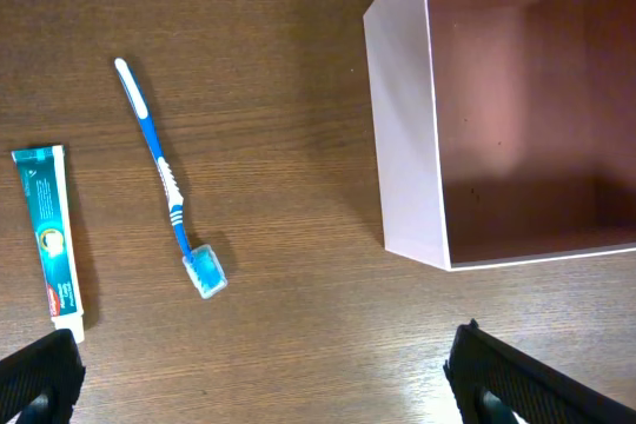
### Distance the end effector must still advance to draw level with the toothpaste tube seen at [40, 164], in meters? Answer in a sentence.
In the gripper's forward direction, the gap from the tips to the toothpaste tube seen at [40, 164] measures 0.193 m.

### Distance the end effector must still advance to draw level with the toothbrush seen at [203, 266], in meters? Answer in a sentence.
In the gripper's forward direction, the gap from the tips to the toothbrush seen at [203, 266] measures 0.172 m.

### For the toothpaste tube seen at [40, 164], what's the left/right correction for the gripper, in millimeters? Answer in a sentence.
Compared with the fingertips, the toothpaste tube seen at [40, 164] sits off to the side by 165 mm to the left.

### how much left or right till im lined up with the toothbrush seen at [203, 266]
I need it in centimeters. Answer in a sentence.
To line the gripper up with the toothbrush seen at [203, 266], it needs to move 4.8 cm to the left.

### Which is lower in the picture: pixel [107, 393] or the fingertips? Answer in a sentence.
In the picture, pixel [107, 393] appears lower than the fingertips.

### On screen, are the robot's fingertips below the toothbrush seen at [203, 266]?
Yes.

